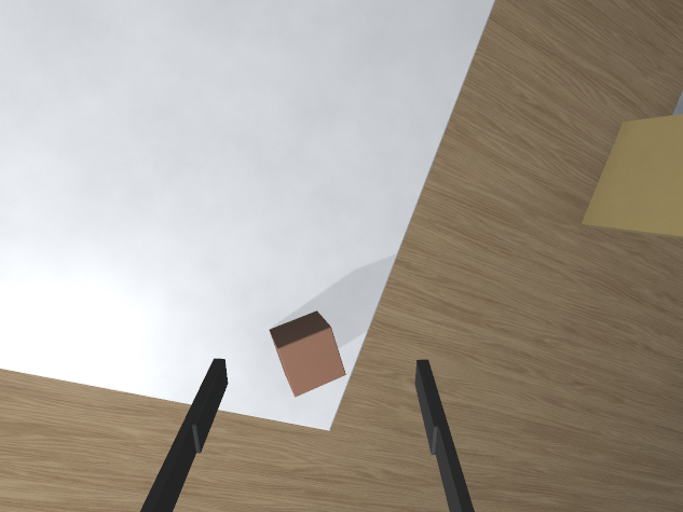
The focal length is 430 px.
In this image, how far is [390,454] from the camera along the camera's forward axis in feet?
4.852

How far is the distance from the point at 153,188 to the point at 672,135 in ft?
5.331

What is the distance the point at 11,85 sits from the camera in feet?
0.844

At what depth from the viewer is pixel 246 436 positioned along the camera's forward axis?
1.301 meters

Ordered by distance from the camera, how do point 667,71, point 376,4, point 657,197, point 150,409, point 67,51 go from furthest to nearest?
1. point 667,71
2. point 657,197
3. point 150,409
4. point 376,4
5. point 67,51

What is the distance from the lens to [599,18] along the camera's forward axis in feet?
4.716

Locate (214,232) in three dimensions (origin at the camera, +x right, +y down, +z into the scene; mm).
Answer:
(-92, -17, 309)

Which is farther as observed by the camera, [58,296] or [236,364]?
[236,364]

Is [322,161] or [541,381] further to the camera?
[541,381]

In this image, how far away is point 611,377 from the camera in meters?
1.758

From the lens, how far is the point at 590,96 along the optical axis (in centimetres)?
148.1

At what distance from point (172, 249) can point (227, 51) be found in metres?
0.142

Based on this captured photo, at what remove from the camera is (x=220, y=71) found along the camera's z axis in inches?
11.49

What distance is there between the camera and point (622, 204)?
1.439 meters

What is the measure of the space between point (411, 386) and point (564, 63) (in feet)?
3.944

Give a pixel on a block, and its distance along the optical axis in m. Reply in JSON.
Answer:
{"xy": [308, 353], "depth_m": 0.304}

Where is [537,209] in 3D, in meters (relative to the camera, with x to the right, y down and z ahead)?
(0.686, -0.163, 1.495)

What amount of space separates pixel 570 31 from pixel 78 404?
6.130 feet
